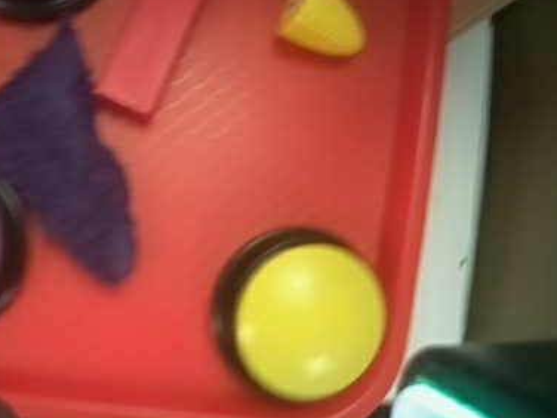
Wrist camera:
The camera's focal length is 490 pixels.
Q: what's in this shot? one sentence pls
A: A blurry view of a red tray holding a yellow dome button with a dark base, a dark purple fuzzy piece, a pinkish-red block and a small yellow textured object, with part of the gripper at the bottom right.
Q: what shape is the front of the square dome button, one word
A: Round
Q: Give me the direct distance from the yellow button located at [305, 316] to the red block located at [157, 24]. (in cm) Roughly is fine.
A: 17 centimeters.
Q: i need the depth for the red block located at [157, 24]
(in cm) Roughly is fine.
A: 25 centimeters.
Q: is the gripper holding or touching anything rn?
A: Nothing that I can see
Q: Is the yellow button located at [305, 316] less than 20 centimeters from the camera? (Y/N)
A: N.
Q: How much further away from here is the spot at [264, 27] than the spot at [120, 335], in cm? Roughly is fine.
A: 4 centimeters.
